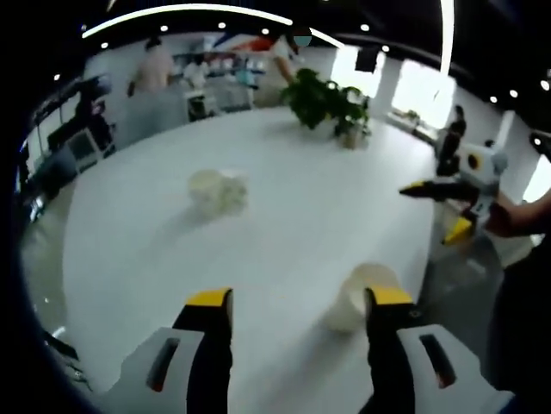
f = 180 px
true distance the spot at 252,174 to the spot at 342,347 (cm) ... 45
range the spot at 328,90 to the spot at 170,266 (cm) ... 76
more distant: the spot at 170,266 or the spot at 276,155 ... spot at 276,155
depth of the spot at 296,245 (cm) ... 33
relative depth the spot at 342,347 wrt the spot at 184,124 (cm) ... -62
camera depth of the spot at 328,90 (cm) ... 60
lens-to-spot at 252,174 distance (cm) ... 49
